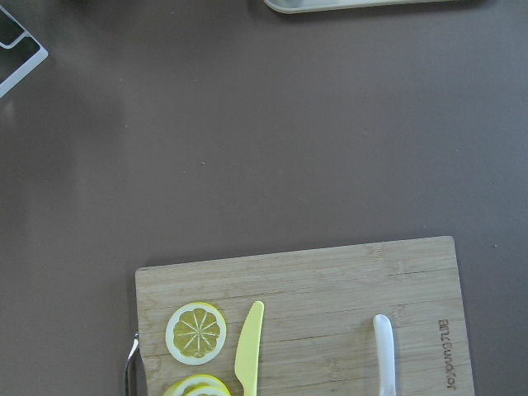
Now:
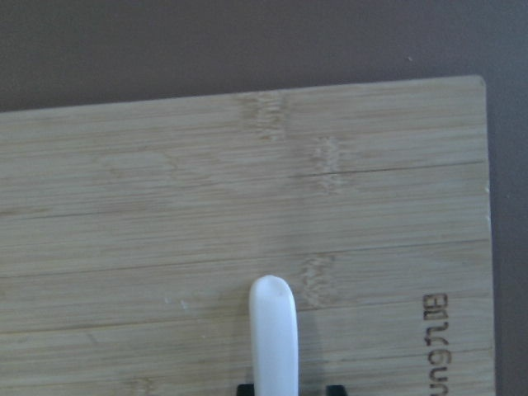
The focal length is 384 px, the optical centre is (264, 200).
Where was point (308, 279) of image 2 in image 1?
[395, 315]
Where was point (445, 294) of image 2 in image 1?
[446, 319]
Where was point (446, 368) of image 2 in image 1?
[450, 350]
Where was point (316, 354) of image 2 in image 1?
[399, 346]
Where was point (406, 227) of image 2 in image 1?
[430, 294]
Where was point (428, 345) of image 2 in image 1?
[442, 341]
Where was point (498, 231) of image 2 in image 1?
[464, 294]
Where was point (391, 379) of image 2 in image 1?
[429, 355]
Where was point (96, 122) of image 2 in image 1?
[314, 256]
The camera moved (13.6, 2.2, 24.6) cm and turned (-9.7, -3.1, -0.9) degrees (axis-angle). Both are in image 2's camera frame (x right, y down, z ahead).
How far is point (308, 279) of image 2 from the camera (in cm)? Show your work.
In image 1: (395, 315)
Lens distortion: small
Corrected for the turn = (395, 315) rotated by (9.7, 3.1, 0.9) degrees = (412, 251)
Disparity in x = 412 - 308 = 104 px
Pixels from centre = 412 - 264 = 148 px
Depth = (focal length · move right - pixels from centre · move ahead) / disparity = (384 · 13.6 - 148 · 24.6) / 104 = (5222.4 - 3640.8) / 104 = 1581.6 / 104 = 15.2 cm
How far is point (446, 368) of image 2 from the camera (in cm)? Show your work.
In image 1: (450, 350)
Lens distortion: small
Corrected for the turn = (450, 350) rotated by (9.7, 3.1, 0.9) degrees = (464, 285)
Disparity in y = 285 - 368 = -83 px
Pixels from centre = 285 - 200 = 85 px
Depth = (focal length · move down - pixels from centre · move ahead) / disparity = (384 · 2.2 - 85 · 24.6) / (-83) = (844.8 - 2091) / (-83) = -1246.2 / (-83) = 15.0 cm
